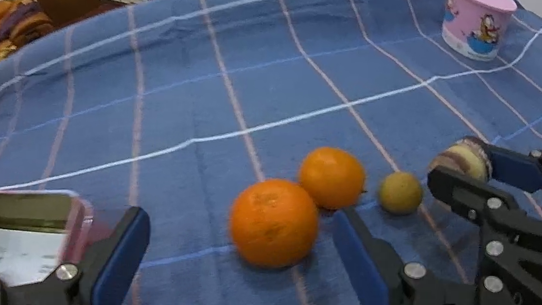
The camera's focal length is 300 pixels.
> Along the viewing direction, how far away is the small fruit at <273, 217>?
13.4 cm.
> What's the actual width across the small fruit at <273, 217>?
Just about 4.4 cm.
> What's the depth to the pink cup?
The pink cup sits about 23.0 cm away.
